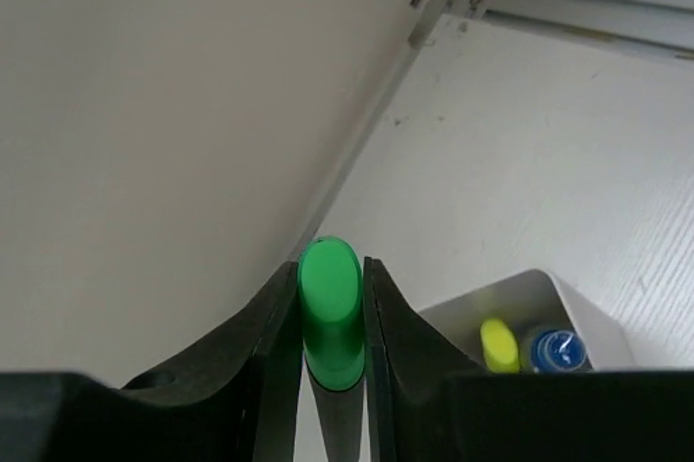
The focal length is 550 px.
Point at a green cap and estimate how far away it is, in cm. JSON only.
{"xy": [328, 261], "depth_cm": 13.7}
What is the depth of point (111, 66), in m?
0.369
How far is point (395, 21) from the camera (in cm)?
52.7
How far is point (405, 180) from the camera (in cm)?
48.3
